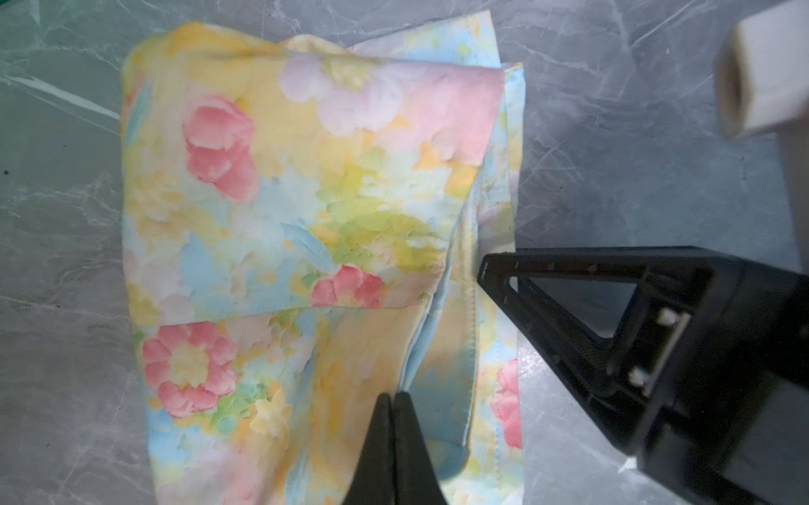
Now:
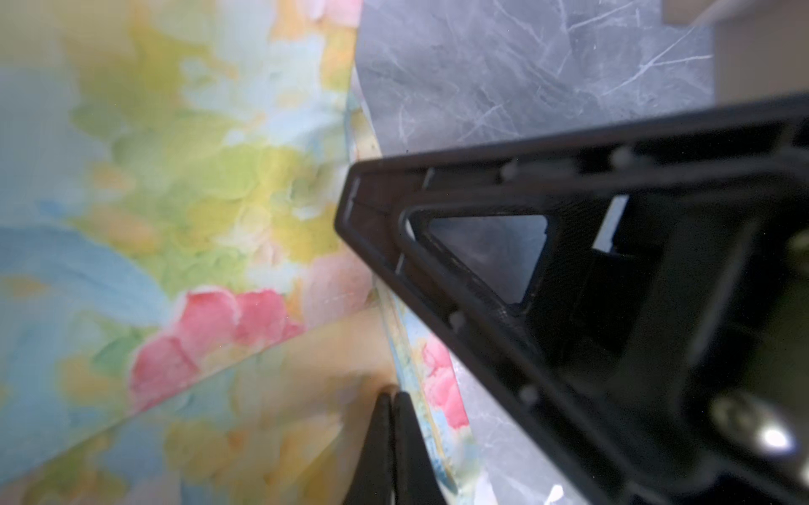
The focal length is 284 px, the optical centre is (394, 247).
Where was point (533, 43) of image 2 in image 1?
[589, 78]
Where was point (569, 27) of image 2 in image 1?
[632, 43]
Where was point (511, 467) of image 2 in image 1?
[583, 436]
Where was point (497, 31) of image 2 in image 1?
[549, 82]
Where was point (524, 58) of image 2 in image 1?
[579, 95]
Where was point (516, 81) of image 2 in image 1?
[572, 120]
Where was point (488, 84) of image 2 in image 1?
[542, 133]
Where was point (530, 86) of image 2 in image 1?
[587, 120]
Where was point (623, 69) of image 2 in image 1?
[711, 58]
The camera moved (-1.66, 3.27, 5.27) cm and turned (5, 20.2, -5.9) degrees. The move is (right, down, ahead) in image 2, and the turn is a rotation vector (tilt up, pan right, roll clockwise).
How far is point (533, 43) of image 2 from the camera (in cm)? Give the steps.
Same point in image 1: (589, 78)
Lens distortion: small, but non-square pixels can throw off triangulation
Estimated depth ≈ 14.7 cm
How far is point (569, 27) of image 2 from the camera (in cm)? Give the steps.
Same point in image 1: (632, 43)
Lens distortion: small, but non-square pixels can throw off triangulation
Estimated depth ≈ 15.7 cm
